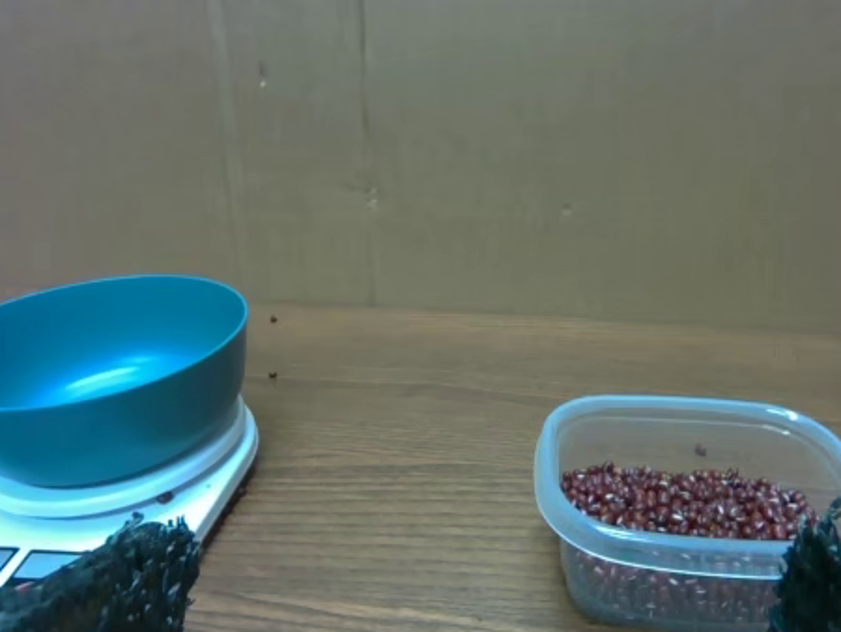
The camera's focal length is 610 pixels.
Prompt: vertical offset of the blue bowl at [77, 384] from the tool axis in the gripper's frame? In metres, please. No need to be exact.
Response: 0.12 m down

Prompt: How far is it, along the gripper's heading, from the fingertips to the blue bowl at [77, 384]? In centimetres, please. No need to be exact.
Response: 28 cm

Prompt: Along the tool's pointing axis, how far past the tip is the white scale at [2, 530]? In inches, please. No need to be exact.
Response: 7 in

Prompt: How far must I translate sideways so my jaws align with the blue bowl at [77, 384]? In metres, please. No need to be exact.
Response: 0.28 m to the left

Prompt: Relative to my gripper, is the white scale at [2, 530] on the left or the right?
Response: left

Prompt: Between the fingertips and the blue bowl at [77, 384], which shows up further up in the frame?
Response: the blue bowl at [77, 384]

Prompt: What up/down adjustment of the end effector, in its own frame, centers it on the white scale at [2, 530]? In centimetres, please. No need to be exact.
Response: 15 cm down

